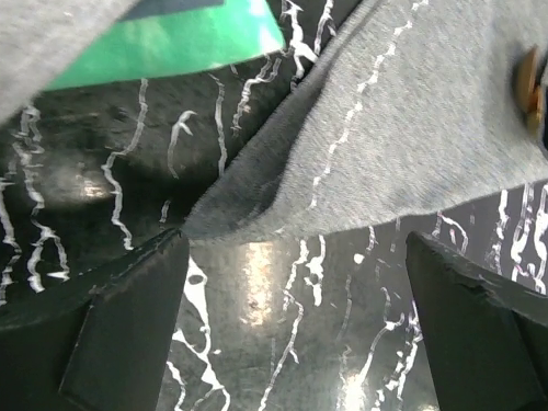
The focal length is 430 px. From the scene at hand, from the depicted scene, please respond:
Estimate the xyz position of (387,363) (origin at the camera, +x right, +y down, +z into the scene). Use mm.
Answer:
(72, 100, 271)

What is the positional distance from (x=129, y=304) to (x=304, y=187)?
94 mm

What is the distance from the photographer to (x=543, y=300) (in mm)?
87

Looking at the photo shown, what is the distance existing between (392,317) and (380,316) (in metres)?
0.012

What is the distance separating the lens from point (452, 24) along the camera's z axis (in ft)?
0.837

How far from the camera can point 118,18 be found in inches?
4.26

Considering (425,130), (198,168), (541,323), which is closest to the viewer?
(541,323)

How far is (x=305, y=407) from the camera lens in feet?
0.777

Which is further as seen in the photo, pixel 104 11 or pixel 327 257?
pixel 327 257

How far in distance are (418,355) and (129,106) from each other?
0.796 ft

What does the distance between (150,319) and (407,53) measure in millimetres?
201

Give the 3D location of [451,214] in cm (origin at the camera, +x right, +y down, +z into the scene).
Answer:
(12.1, 0.6, 28.5)

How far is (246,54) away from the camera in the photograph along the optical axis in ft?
0.503

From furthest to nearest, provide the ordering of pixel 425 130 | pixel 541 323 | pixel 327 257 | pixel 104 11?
pixel 425 130 → pixel 327 257 → pixel 104 11 → pixel 541 323

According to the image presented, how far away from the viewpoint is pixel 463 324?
0.100 metres

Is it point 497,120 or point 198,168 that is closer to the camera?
point 198,168

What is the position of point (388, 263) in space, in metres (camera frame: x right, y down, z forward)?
(0.069, 0.035, 0.256)

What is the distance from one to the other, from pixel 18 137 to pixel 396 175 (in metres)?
0.187

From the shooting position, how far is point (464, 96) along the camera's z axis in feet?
0.895

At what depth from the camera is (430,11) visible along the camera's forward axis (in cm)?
24.1

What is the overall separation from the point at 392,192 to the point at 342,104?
0.069 meters

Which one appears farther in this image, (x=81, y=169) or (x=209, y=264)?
(x=209, y=264)

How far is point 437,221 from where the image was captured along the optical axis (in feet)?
0.913
